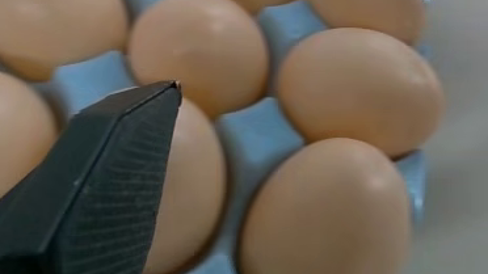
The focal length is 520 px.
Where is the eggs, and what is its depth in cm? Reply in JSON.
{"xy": [357, 91], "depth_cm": 14.3}
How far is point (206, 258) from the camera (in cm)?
12.2
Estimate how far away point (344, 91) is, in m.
0.143
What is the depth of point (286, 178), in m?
0.126
